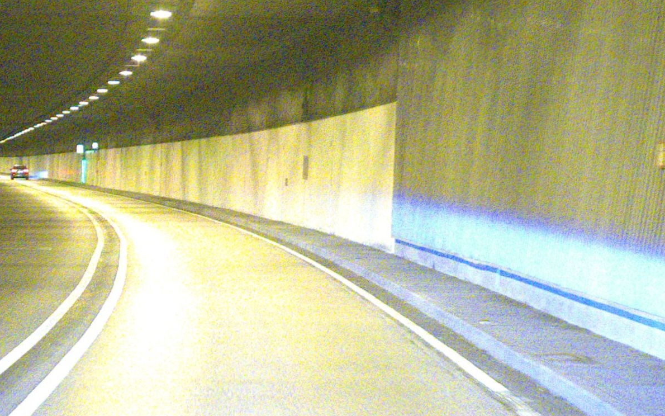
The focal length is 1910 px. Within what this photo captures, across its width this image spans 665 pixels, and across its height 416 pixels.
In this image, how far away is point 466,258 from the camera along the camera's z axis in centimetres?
2648

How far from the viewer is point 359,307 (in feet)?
70.4

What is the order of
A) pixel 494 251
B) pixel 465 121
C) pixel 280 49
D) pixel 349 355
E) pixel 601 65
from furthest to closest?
pixel 280 49 → pixel 465 121 → pixel 494 251 → pixel 601 65 → pixel 349 355

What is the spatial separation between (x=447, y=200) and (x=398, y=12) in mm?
5992

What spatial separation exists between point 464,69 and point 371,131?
12106mm

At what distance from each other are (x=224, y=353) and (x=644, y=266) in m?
3.54

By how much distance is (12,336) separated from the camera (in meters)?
17.4

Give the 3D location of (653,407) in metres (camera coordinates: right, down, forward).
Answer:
(1.91, 1.18, 11.43)

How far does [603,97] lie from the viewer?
17.5 metres

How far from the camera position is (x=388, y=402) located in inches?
500

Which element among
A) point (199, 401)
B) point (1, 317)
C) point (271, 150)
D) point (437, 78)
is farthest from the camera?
point (271, 150)

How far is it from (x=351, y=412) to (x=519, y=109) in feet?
35.0

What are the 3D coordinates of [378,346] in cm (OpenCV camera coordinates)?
(40, 121, 1689)

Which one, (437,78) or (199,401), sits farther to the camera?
(437,78)

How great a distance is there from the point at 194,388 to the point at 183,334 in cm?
443

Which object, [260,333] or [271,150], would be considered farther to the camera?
[271,150]

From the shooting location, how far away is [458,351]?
53.4 ft

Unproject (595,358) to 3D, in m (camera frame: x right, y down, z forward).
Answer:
(1.98, 1.12, 14.40)

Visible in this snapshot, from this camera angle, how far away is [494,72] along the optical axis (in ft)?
79.0

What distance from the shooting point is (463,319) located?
19.5 m

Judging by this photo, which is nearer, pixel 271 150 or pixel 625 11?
pixel 625 11

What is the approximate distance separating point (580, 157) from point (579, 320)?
5.09ft

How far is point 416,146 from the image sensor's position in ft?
105
